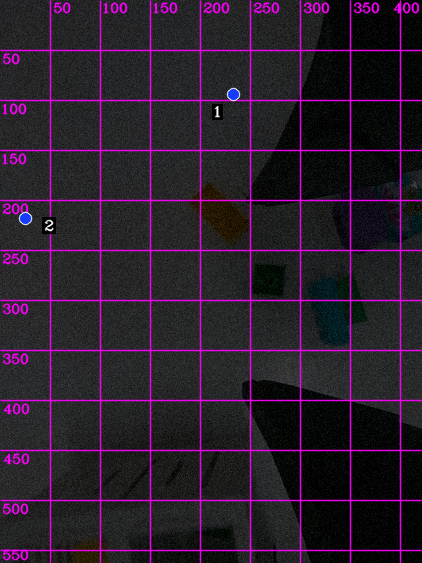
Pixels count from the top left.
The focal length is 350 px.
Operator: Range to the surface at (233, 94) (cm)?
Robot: approximately 39.6 cm
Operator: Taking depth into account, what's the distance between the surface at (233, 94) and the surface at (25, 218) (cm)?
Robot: approximately 29.1 cm
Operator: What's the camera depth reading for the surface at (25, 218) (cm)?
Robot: approximately 42.2 cm
